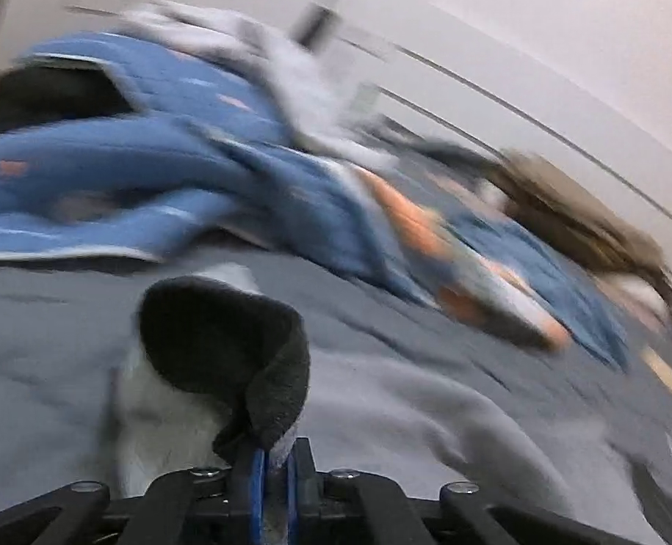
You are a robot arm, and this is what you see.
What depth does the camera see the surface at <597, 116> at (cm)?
169 centimetres

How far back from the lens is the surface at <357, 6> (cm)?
187 centimetres

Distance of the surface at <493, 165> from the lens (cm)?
163 centimetres

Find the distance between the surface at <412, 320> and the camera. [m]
0.52 metres

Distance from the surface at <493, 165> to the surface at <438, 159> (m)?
0.18 metres

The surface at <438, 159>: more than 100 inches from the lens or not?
no

